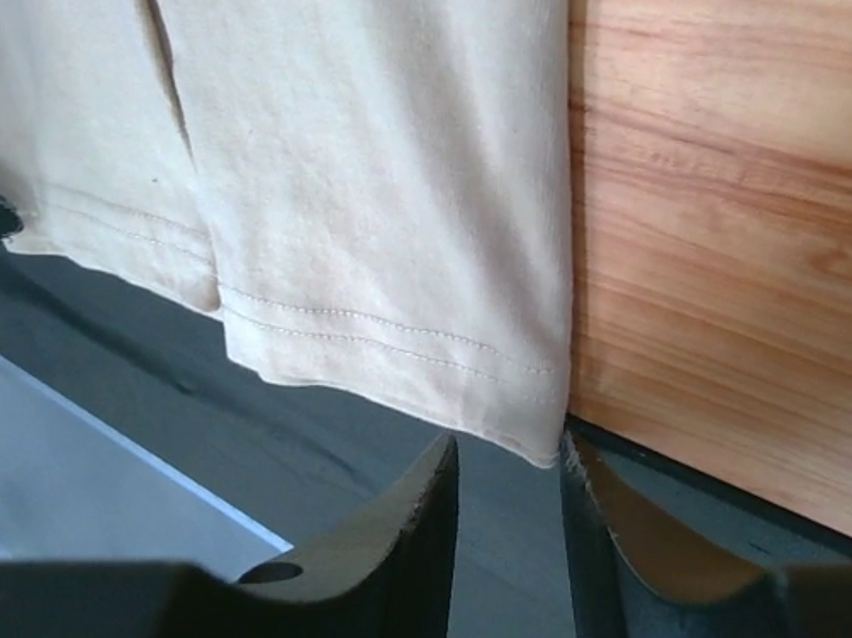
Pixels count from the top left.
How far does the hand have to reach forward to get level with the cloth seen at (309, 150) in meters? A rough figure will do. Approximately 0.05 m
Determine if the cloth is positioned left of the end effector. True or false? True
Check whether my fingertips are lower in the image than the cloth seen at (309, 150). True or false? True
